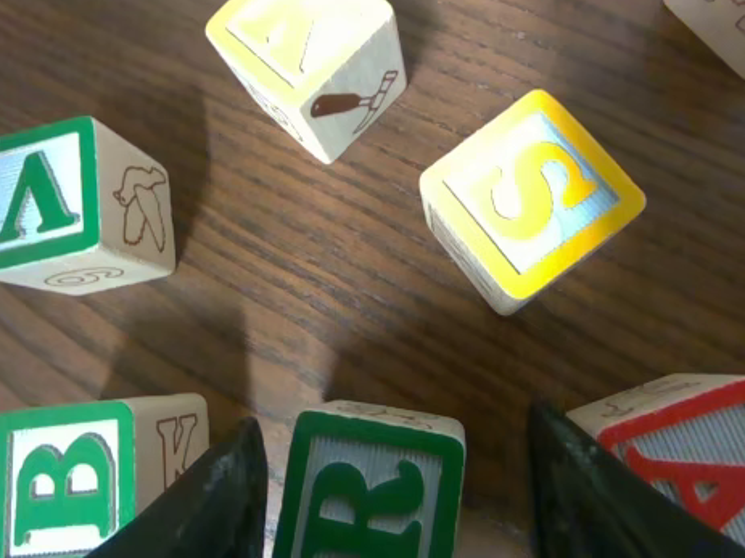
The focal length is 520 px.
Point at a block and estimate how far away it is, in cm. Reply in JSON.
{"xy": [531, 196], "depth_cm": 9.3}
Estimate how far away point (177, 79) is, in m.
0.144
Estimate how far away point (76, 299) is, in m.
0.135
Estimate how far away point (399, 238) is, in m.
0.126
